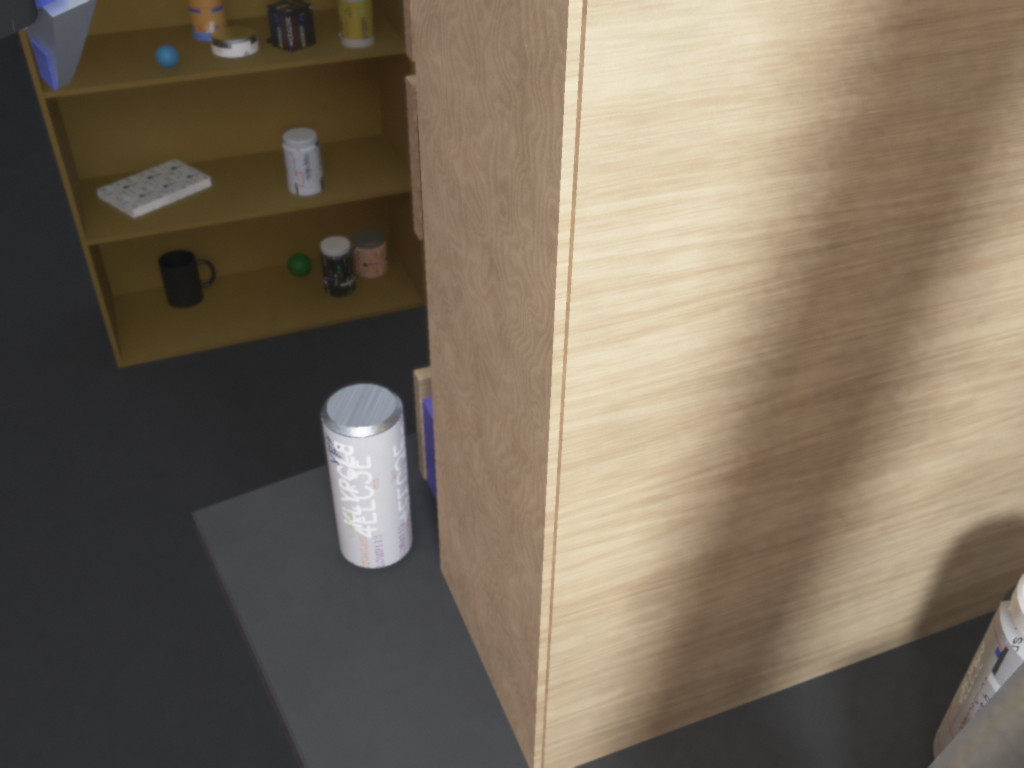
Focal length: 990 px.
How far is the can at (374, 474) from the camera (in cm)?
66.4
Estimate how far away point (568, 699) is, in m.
0.547
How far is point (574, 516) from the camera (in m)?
0.455
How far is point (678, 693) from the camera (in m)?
0.591
